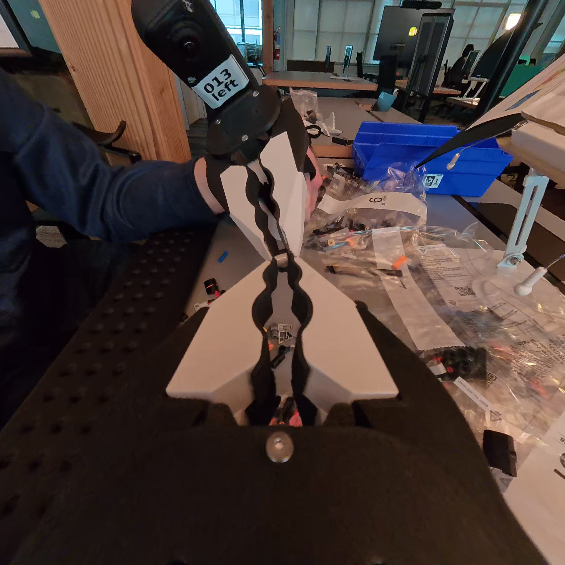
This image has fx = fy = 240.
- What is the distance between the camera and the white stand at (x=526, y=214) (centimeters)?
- 30.7 cm
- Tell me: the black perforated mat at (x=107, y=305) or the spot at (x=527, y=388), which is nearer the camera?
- the spot at (x=527, y=388)
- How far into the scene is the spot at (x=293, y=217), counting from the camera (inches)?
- 6.4 in
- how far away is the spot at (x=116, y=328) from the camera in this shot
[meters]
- 0.240 m
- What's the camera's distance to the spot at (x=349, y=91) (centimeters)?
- 160.7 cm
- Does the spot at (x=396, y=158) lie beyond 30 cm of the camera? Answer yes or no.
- yes
